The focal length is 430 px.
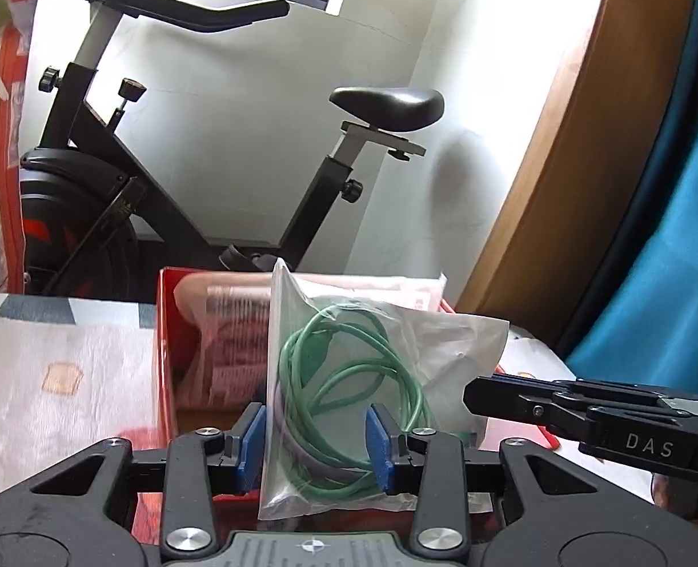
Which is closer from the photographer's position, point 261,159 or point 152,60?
point 152,60

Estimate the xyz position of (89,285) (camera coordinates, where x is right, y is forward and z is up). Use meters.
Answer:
(-0.562, 0.807, 0.004)

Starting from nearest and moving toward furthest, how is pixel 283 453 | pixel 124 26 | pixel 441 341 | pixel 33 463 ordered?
pixel 283 453, pixel 441 341, pixel 33 463, pixel 124 26

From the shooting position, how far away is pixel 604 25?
0.548 meters

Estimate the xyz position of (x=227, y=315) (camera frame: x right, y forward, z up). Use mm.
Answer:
(-99, 339, -26)

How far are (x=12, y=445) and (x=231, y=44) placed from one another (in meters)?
0.996

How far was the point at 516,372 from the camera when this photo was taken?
644mm

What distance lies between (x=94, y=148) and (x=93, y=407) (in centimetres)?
59.0

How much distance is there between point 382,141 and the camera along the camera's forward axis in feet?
2.937

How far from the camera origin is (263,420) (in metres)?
0.116

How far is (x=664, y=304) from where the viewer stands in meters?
0.519

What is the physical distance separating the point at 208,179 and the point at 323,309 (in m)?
1.037

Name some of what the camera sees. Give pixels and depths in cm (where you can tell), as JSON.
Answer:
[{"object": "exercise bike", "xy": [161, 209], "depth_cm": 81.4}, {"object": "red strawberry box", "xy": [165, 349], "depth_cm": 26.1}, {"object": "blue curtain", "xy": [693, 213]}]

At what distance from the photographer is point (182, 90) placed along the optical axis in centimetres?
94.3

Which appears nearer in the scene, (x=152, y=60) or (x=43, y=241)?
(x=43, y=241)

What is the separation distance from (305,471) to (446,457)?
0.211 feet

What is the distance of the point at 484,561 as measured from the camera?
50mm

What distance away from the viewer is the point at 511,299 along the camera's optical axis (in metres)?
0.820
